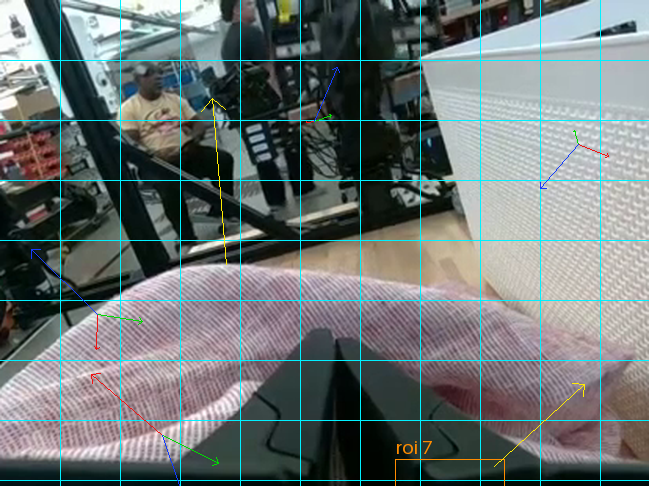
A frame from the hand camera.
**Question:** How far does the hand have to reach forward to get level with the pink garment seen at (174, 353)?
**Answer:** 1.5 centimeters

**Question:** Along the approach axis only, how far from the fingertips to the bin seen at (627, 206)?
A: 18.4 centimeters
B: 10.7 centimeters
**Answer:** B

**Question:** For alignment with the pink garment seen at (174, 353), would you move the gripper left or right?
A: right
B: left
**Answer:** B

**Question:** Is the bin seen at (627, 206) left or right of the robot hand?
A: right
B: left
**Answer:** A

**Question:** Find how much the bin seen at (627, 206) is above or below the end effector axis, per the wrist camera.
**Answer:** 1.4 centimeters up

